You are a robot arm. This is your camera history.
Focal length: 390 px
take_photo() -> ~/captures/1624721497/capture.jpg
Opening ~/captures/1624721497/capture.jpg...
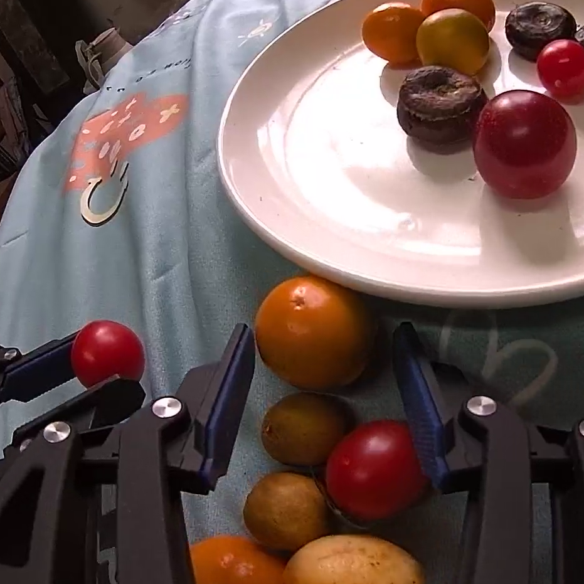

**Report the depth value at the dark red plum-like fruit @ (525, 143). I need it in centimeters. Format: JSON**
{"result_cm": 11.2}

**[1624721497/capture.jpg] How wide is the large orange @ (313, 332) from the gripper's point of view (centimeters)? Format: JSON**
{"result_cm": 3.7}

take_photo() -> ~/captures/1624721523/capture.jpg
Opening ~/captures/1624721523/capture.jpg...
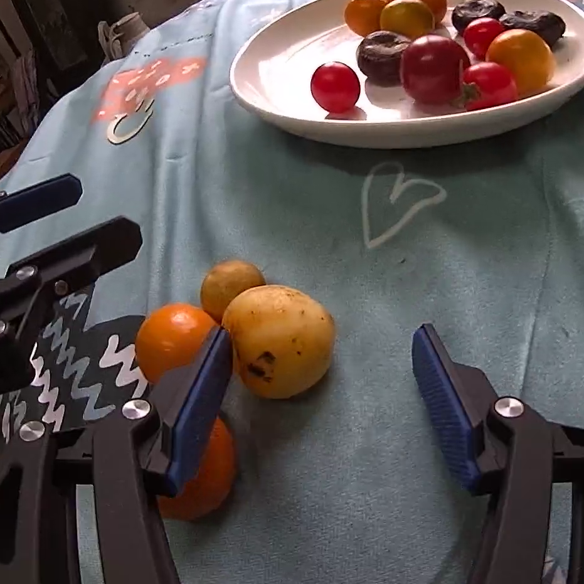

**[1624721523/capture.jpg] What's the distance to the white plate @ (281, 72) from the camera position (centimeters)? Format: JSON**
{"result_cm": 26.9}

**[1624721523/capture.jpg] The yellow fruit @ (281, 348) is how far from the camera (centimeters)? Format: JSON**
{"result_cm": 11.1}

